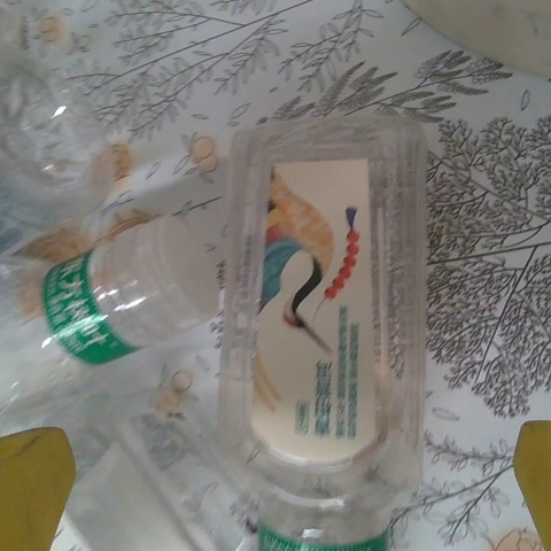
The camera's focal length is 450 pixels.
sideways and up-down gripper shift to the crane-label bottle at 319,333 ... Right by 0.7 centimeters, up by 1.1 centimeters
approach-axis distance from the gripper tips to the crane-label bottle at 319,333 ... 2.6 centimeters
